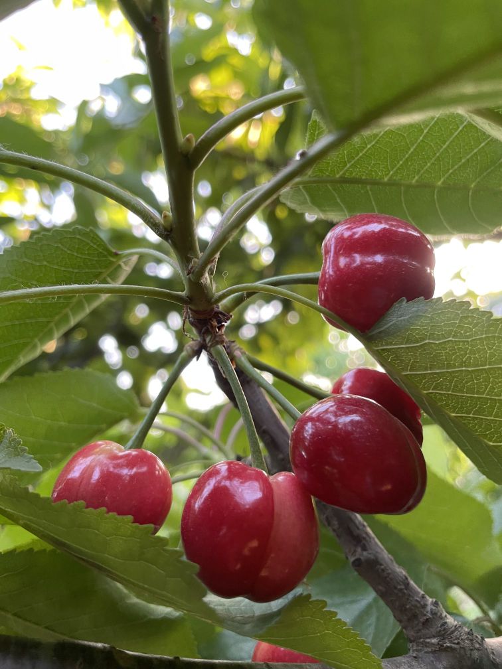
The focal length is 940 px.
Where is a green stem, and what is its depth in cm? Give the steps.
Position in the image: (269, 196)
Edge pixels: (190, 275), (350, 129)
Size in the image = √((350 − 190)² + (275 − 129)²) = 217 px
Physical size ≈ 3.8 cm
Depth = focal length × physical size ÷ size in the image = 940 × 3.8 ÷ 217 = 16.5 cm
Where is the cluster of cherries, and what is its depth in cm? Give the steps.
Position in the image: (323, 445)
Edge pixels: (196, 562), (433, 261)
Size in the image = √((433 − 196)² + (562 − 261)²) = 383 px
Physical size ≈ 6.8 cm
Depth = focal length × physical size ÷ size in the image = 940 × 6.8 ÷ 383 = 16.7 cm
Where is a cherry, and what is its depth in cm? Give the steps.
Position in the image: (250, 531)
Edge pixels: (200, 478), (298, 583)
Size in the image = √((298 − 200)² + (583 − 478)²) = 144 px
Physical size ≈ 2.5 cm
Depth = focal length × physical size ÷ size in the image = 940 × 2.5 ÷ 144 = 16.3 cm
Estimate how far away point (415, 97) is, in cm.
13.3
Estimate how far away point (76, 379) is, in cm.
23.6
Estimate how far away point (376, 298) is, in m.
0.17
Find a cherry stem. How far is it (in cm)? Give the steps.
Position in the image: (242, 405)
Edge pixels: (219, 345), (264, 471)
Size in the image = √((264 − 219)² + (471 − 345)²) = 134 px
Physical size ≈ 2.6 cm
Depth = focal length × physical size ÷ size in the image = 940 × 2.6 ÷ 134 = 18.2 cm
